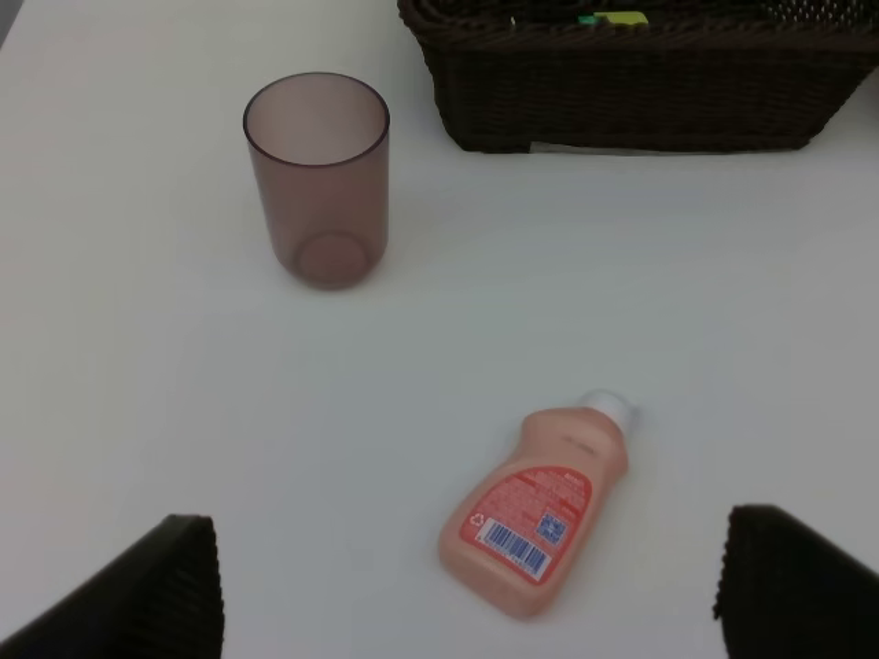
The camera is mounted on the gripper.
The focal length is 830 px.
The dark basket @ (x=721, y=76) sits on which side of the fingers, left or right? For the dark basket @ (x=721, y=76), it's right.
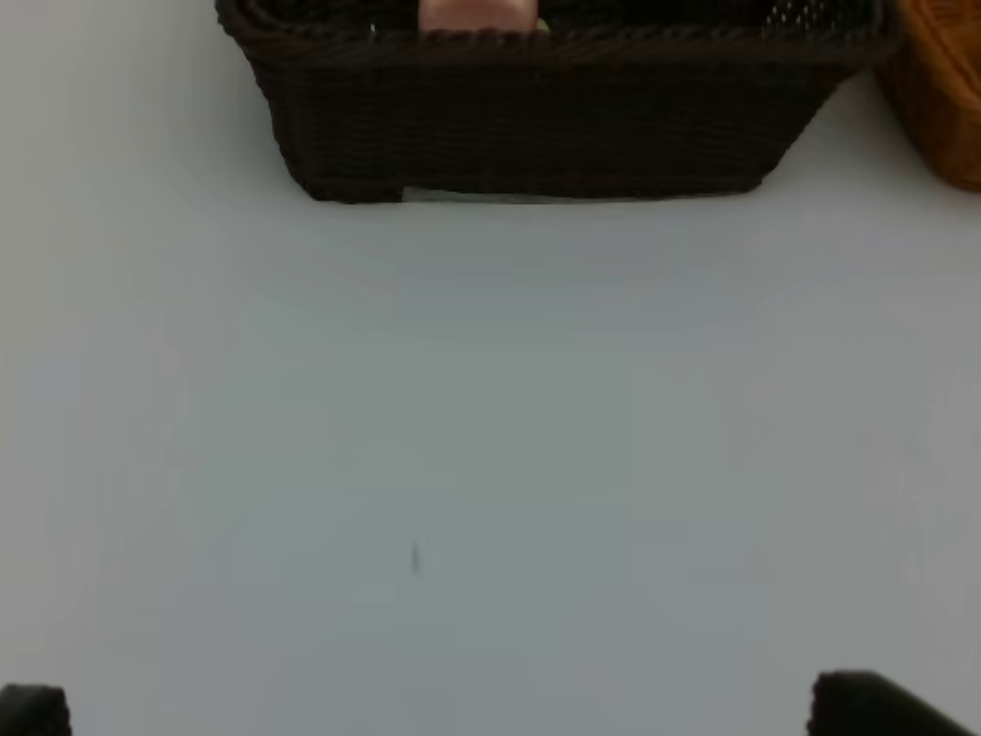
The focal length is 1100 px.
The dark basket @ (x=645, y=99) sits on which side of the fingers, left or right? For the dark basket @ (x=645, y=99), it's right.
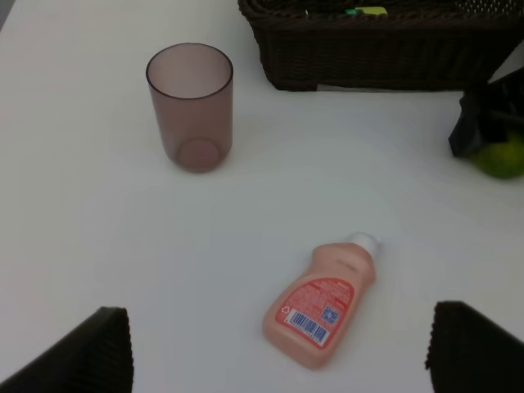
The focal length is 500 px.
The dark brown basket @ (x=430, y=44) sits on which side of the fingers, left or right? For the dark brown basket @ (x=430, y=44), it's right.
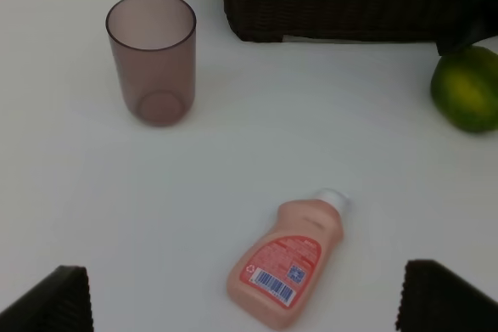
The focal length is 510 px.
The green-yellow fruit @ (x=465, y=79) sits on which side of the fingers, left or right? For the green-yellow fruit @ (x=465, y=79), it's right.
